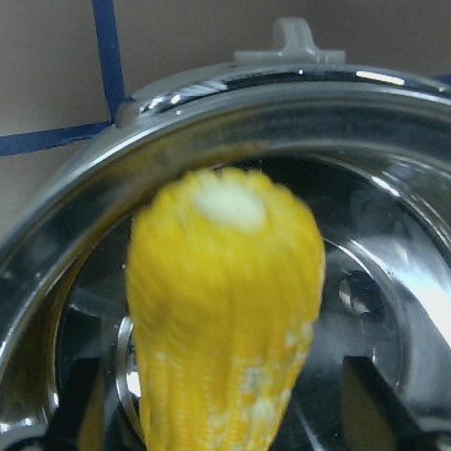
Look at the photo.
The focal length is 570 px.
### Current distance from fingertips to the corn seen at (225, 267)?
The fingertips are 0.033 m from the corn seen at (225, 267).

